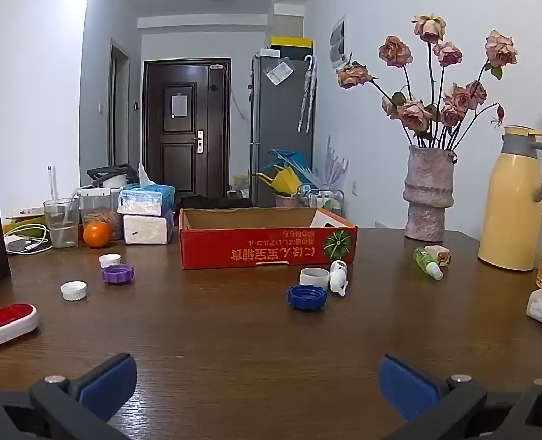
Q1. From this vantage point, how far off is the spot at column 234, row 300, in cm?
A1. 52.3cm.

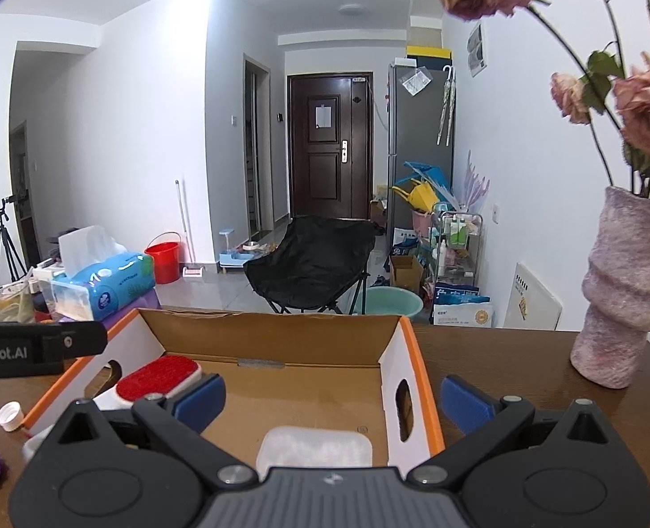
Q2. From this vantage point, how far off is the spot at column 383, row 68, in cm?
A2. 378.5cm.

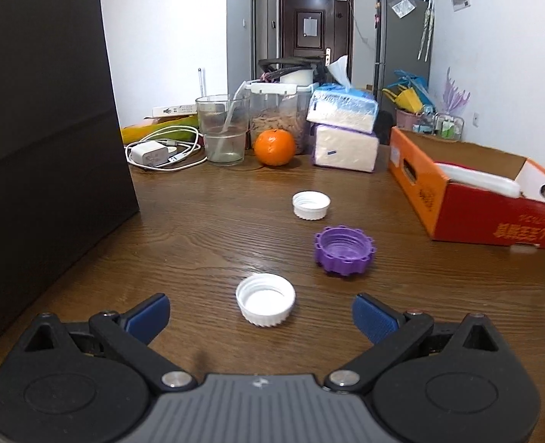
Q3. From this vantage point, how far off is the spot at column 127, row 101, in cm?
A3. 266.3cm.

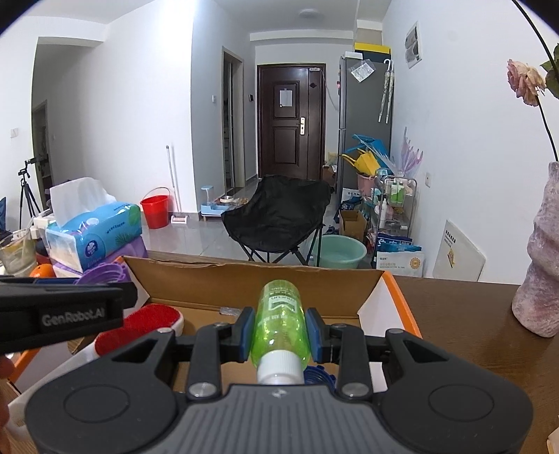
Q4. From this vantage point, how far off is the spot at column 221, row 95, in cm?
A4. 271.4cm.

